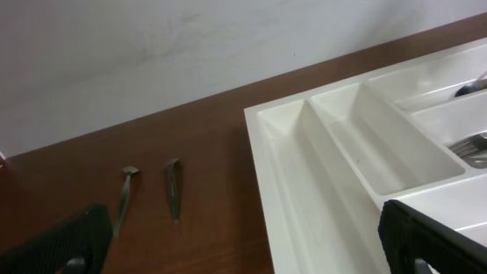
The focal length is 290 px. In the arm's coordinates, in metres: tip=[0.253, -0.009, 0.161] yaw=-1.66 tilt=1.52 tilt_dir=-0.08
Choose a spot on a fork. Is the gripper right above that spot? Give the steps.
Fork: pixel (483, 141)
Going straight down, the gripper lands: below the image
Error right in the image: about 0.218 m
Error up in the image: about 0.181 m
Image right, in the arm's axes = (cos(yaw), sin(yaw)) = (cos(-1.66), sin(-1.66)) = (-0.089, -0.996)
Image up, in the arm's axes = (-sin(yaw), cos(yaw)) = (0.996, -0.089)
Move = error right * image right + error up * image up = 0.218 * (-0.089, -0.996) + 0.181 * (0.996, -0.089) = (0.161, -0.233) m
New position = tip + move = (0.253, -0.009) + (0.161, -0.233) = (0.414, -0.242) m
Length of the move = sqrt(0.161^2 + (-0.233)^2) = 0.283 m
Lined up (within 0.02 m)? 0.283 >= 0.02, so no
